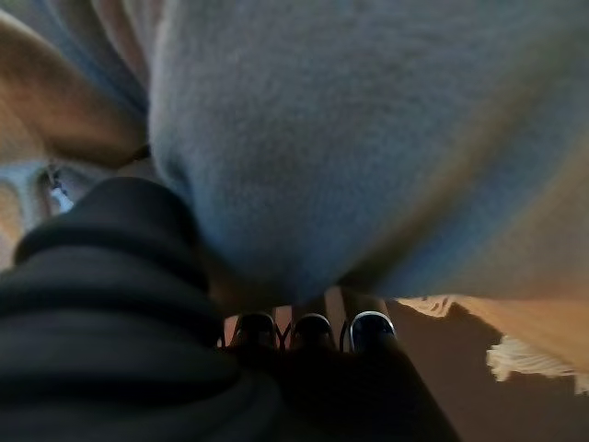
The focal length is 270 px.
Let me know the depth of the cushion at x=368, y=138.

5.9 centimetres, roughly.

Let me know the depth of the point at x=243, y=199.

Depth: 7.2 centimetres.

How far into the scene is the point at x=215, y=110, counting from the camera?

About 6.0 centimetres from the camera.

